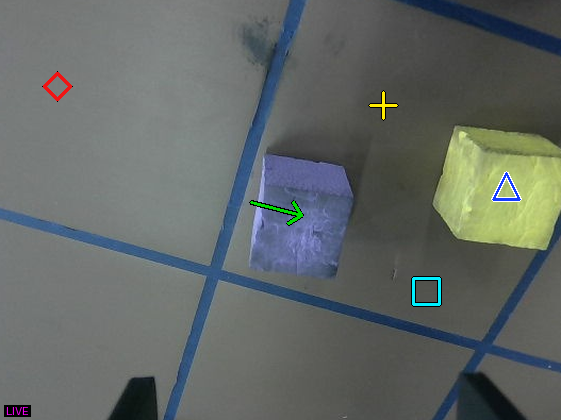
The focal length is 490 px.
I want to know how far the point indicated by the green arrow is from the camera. 0.314 meters
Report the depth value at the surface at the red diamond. 0.338 meters
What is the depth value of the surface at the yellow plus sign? 0.341 meters
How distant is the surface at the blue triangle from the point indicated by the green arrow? 0.126 meters
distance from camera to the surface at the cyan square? 0.405 meters
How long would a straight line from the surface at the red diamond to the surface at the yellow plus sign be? 0.227 meters
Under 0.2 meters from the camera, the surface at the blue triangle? nope
